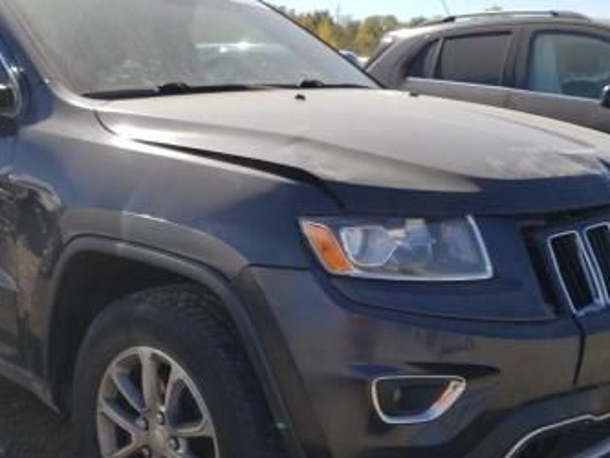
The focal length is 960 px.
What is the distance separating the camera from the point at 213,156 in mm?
2511

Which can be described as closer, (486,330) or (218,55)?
(486,330)

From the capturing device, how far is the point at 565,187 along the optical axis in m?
2.57

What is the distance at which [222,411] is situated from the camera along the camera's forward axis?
2380 mm

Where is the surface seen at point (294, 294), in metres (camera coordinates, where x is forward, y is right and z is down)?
(2.25, -0.03, 0.15)

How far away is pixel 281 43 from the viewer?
402 centimetres

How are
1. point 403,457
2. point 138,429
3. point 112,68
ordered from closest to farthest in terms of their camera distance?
1. point 403,457
2. point 138,429
3. point 112,68

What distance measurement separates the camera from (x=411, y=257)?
2.30 metres

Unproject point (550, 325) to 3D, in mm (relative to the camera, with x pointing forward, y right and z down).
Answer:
(2354, 584, 232)

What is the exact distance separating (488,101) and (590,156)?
13.3 ft

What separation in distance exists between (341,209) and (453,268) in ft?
0.98

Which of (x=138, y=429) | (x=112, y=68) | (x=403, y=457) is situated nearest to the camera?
(x=403, y=457)

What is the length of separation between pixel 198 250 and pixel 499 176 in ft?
2.53

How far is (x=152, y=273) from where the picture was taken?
8.89 ft

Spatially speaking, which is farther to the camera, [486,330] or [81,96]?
[81,96]

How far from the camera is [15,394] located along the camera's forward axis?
4091 millimetres

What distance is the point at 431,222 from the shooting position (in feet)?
7.65

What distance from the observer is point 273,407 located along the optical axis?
2314 millimetres

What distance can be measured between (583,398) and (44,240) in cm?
157

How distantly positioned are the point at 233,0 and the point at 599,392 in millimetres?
2426

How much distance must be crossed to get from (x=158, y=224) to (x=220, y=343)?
36 centimetres

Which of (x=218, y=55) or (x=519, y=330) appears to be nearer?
(x=519, y=330)

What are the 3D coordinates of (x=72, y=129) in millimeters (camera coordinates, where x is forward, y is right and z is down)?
(2845, -699, -302)
